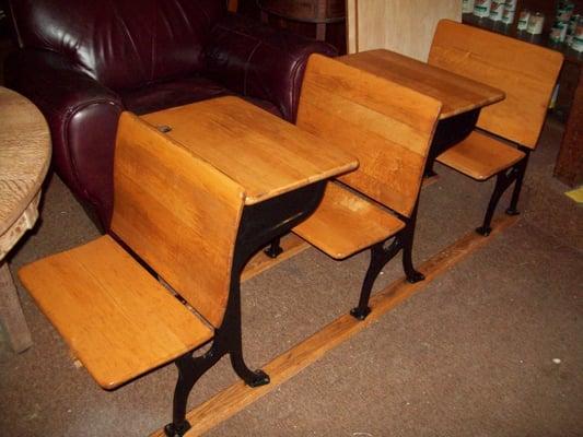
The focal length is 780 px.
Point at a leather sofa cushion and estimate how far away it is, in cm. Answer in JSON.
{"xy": [181, 95], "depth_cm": 286.4}
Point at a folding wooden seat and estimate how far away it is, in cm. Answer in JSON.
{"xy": [168, 246], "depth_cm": 187.7}
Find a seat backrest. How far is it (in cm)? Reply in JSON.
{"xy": [175, 215], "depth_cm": 182.3}
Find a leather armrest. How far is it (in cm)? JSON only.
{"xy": [72, 121], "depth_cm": 219.4}
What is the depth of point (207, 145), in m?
1.97
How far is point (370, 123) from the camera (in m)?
2.20
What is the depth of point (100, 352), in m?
1.72
